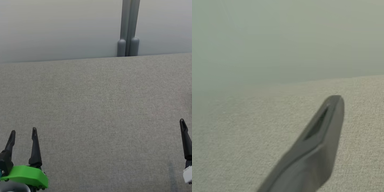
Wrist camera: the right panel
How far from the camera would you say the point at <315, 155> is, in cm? From where the picture was taken, the point at <315, 155> is about 8.6 centimeters away.
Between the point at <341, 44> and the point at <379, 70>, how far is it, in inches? Measured in 3D, the distance from the point at <379, 70> to the point at <341, 44> is 5.2 inches.
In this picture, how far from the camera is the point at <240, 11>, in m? The point at <240, 11> is at a depth of 0.880 meters.
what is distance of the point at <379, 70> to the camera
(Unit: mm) Measured from the camera, the point at <379, 70> is 786 millimeters away.
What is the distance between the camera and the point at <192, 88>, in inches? The distance between the lens and the point at <192, 88> is 44.5 inches.
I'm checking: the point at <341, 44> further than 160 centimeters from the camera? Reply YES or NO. NO
